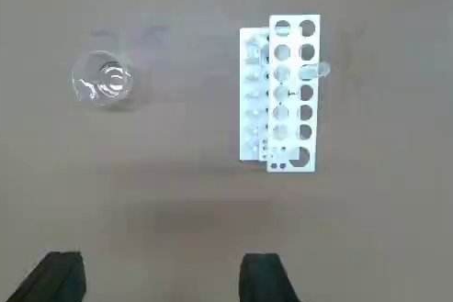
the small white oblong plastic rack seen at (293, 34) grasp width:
69 mm.
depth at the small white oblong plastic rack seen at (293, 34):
487 mm.
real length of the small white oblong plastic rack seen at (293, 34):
219 mm.
